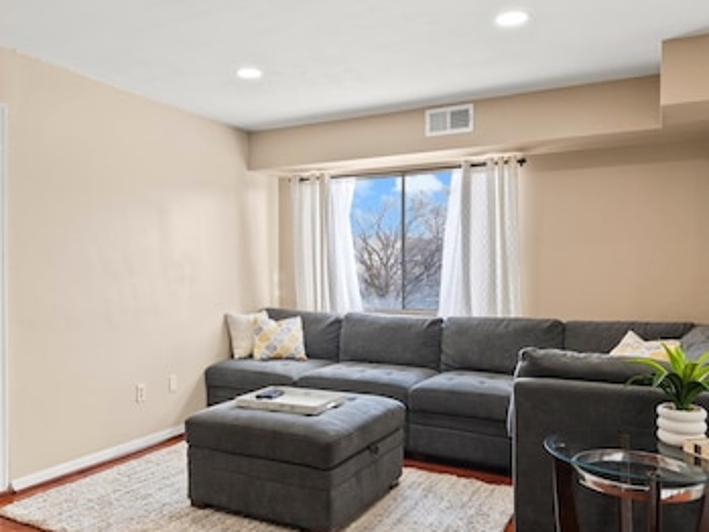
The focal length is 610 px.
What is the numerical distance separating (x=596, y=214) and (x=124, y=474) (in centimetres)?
366

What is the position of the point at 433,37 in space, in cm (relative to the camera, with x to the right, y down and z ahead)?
(41, -122, 325)

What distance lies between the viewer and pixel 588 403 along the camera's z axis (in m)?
2.45

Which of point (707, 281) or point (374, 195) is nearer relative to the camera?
point (707, 281)

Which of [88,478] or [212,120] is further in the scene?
[212,120]

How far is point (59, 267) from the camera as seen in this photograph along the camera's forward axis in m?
3.60

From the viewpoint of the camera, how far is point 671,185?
4.31 meters

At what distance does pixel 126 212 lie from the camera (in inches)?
161

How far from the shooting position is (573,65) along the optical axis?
373 cm

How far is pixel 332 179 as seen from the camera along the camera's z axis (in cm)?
550

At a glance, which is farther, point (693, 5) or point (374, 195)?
point (374, 195)

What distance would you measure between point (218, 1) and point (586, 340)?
320 centimetres

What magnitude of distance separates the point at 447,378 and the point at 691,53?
2.36 m

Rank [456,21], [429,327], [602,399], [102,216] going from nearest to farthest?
1. [602,399]
2. [456,21]
3. [102,216]
4. [429,327]

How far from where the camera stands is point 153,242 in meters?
4.33

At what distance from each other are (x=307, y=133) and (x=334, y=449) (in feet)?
10.2

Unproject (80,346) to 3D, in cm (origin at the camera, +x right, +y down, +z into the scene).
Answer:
(-173, 50, 373)

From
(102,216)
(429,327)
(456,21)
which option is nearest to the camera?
(456,21)

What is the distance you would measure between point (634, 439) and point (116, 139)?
3.48 m

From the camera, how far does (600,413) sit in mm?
2434

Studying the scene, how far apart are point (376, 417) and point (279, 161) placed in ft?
9.26

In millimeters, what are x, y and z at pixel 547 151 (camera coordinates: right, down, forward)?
(1420, -854, 4582)

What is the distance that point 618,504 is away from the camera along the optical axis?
7.89 feet
